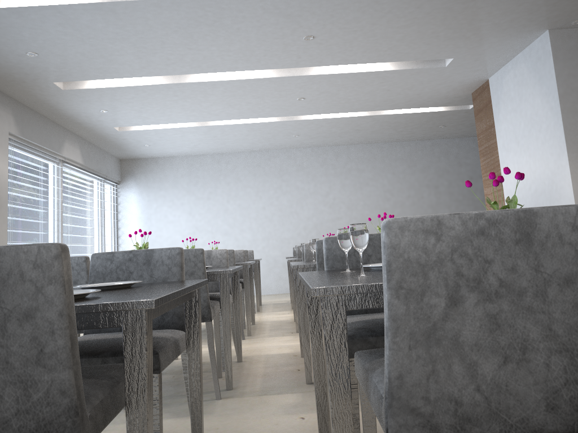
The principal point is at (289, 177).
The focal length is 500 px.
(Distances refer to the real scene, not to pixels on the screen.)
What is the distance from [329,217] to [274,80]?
393 cm

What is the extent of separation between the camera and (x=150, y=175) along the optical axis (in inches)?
345

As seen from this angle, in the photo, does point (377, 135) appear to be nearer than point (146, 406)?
No

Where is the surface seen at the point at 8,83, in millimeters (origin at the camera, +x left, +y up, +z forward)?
(2711, 910, 4817)

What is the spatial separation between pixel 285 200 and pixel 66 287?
782 cm

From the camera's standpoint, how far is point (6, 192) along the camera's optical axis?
500 cm

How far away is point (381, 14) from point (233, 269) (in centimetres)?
236

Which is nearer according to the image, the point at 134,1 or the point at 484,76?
the point at 134,1

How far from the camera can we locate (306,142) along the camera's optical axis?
8.42 metres

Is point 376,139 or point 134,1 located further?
point 376,139

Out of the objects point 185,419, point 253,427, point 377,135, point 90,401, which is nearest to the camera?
point 90,401

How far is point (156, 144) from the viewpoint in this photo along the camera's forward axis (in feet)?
25.5

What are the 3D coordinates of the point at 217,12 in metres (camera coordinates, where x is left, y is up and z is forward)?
(0.53, 1.23, 3.71)

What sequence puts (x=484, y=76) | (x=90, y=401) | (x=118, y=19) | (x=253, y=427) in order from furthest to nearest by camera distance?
(x=484, y=76) > (x=118, y=19) > (x=253, y=427) > (x=90, y=401)

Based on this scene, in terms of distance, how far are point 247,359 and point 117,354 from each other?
205cm

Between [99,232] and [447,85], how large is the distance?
5.66m

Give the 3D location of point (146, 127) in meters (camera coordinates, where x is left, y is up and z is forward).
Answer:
(1.97, 0.69, 6.89)

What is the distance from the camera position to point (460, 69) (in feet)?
17.4

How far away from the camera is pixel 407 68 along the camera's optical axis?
5208mm

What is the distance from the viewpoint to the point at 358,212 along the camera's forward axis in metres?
8.72

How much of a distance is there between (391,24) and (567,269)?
11.7 ft

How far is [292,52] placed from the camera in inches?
179

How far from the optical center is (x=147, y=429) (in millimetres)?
1039
